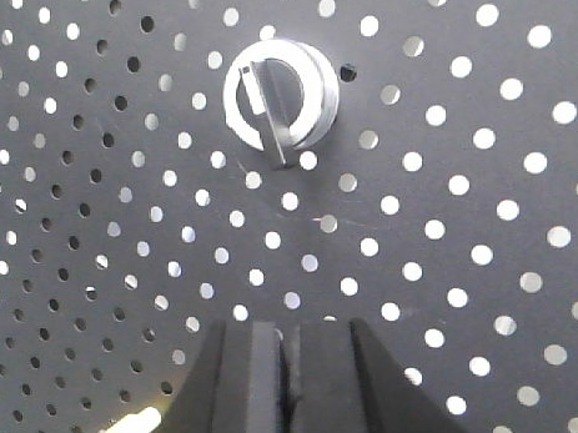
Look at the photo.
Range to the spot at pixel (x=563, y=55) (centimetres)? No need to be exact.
18 centimeters
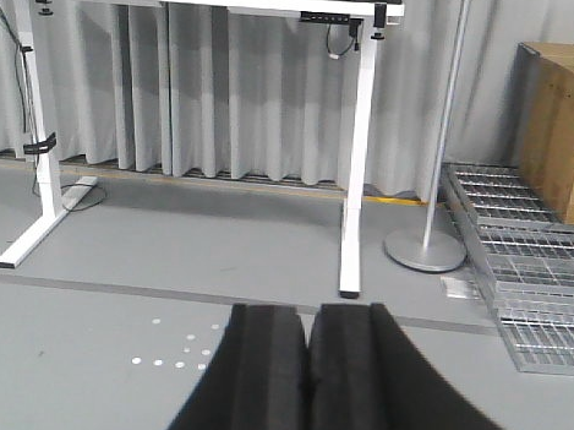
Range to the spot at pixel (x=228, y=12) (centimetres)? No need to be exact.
220 centimeters
